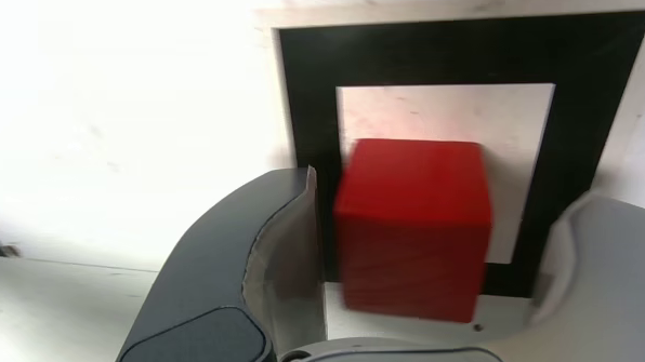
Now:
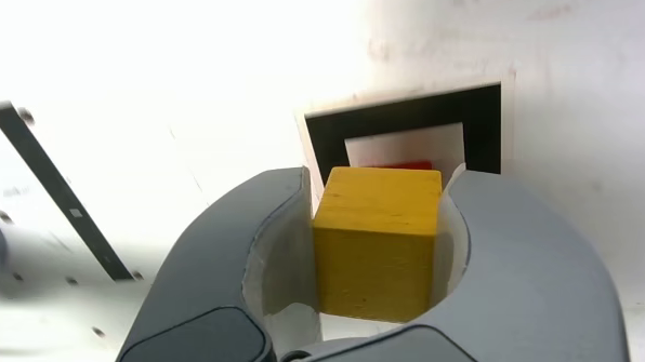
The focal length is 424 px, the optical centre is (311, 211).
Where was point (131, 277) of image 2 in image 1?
[3, 253]
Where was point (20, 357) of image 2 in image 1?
out of view
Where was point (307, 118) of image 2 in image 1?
[282, 29]
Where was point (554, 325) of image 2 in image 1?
out of view
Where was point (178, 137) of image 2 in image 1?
[58, 41]
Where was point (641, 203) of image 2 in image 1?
out of view
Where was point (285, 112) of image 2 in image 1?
[241, 17]
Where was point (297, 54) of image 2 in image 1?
out of view
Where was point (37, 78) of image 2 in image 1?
out of view
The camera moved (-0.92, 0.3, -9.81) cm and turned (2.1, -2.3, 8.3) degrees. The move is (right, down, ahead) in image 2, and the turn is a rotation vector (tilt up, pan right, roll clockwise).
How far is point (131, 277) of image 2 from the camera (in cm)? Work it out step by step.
In image 1: (3, 253)
Lens distortion: small
Corrected for the turn = (3, 253) rotated by (-2.1, 2.3, -8.3) degrees = (37, 309)
Shift in x = 37 - 131 = -94 px
Pixels from centre = 37 - 311 = -274 px
Depth = (focal length × move right - pixels from centre × move ahead) / shift = (424 × (-0.92) - (-274) × (-9.81)) / (-94) = (-390.08 - 2687.94) / (-94) = -3078.02 / (-94) = 32.7 cm
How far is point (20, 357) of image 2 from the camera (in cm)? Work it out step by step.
In image 1: out of view, so can't triangulate
Depth by eye ≈ 43.8 cm
